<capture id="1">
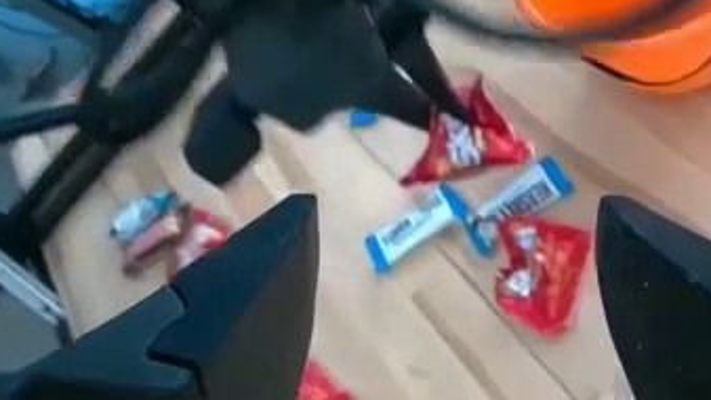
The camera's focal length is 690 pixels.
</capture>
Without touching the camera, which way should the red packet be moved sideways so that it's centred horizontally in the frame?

Left.

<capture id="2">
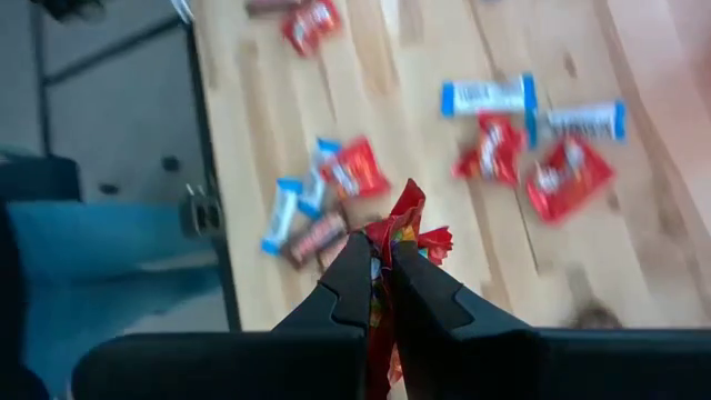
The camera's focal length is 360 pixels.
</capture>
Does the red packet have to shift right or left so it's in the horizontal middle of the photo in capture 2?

Left.

